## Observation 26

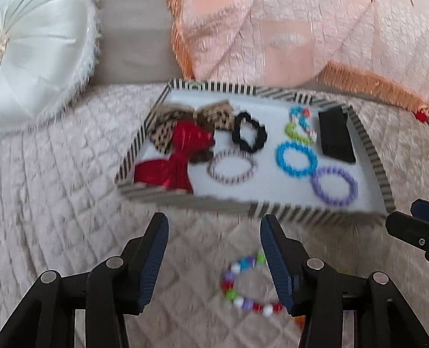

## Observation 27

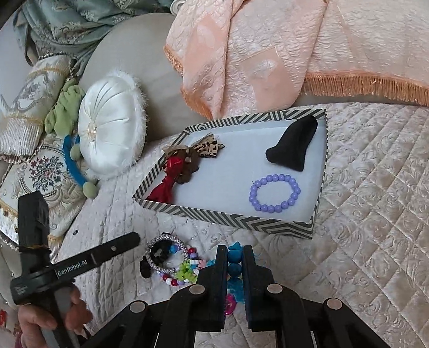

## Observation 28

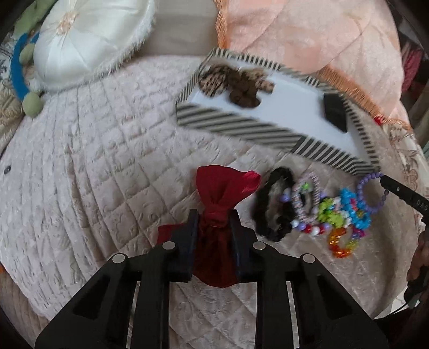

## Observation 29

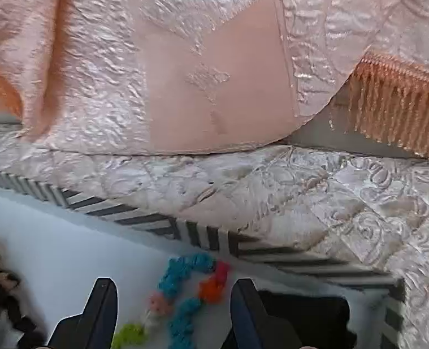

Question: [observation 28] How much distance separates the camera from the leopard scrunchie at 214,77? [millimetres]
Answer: 228

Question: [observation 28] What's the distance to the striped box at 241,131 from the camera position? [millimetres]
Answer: 184

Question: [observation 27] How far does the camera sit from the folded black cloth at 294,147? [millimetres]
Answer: 254

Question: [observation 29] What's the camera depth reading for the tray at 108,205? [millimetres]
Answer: 177

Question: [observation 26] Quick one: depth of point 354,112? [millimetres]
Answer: 339

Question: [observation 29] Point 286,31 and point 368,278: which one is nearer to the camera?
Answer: point 368,278

